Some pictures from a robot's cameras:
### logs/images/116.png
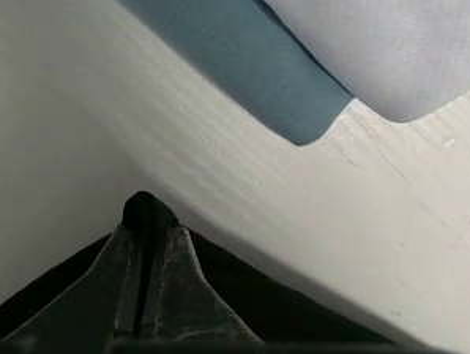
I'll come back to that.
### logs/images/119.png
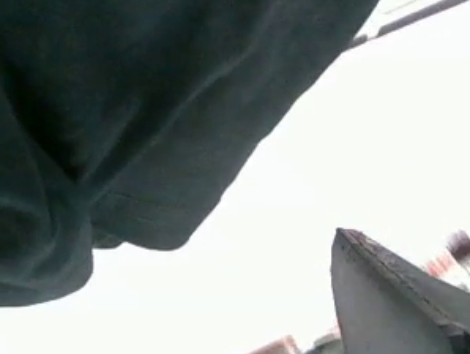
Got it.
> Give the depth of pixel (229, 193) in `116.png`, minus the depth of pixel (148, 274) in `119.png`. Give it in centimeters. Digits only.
-14.6
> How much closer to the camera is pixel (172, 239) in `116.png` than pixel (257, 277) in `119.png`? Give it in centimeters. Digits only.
30.1
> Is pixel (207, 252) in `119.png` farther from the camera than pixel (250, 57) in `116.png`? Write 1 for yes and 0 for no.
1
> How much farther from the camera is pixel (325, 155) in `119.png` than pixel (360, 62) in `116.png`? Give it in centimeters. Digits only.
19.3
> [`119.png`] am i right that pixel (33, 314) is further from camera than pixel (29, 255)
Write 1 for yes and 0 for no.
1
